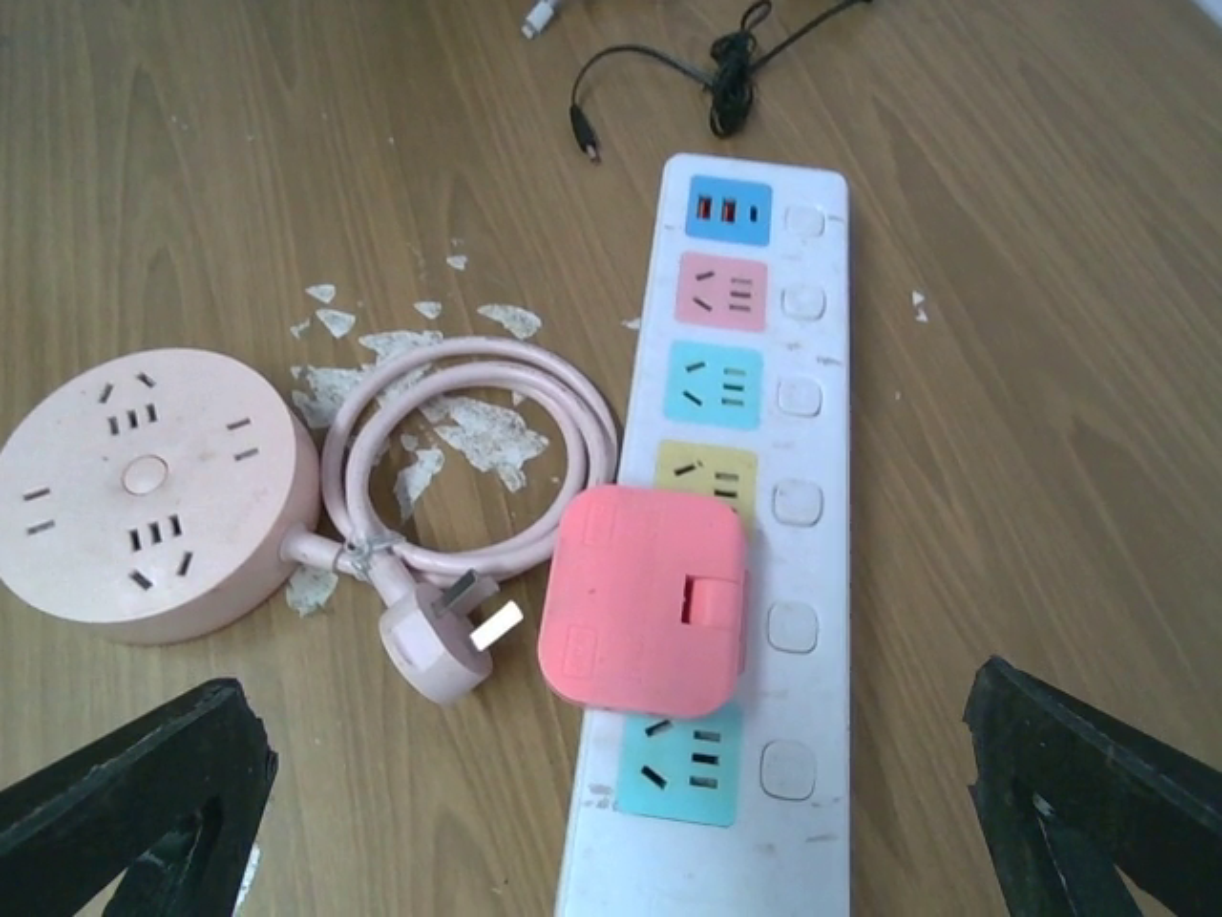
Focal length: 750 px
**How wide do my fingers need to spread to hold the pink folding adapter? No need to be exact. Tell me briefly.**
6 centimetres wide.

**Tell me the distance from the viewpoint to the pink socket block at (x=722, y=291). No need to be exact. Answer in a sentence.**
It's roughly 29 centimetres from the lens.

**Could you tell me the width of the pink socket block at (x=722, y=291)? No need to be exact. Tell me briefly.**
Probably around 3 centimetres.

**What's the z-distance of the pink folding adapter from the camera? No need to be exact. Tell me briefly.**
Close to 22 centimetres.

